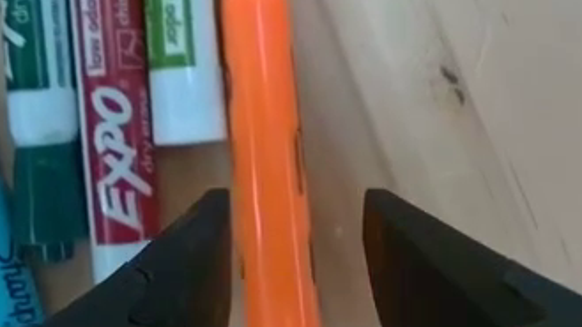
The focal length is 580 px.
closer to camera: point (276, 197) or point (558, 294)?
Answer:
Point (558, 294).
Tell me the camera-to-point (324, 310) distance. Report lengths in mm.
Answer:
About 154 millimeters.
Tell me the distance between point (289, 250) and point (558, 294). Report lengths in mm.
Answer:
About 71 millimeters.
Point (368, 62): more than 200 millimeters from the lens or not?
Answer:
Nope.
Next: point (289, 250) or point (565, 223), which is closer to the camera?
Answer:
Point (289, 250).
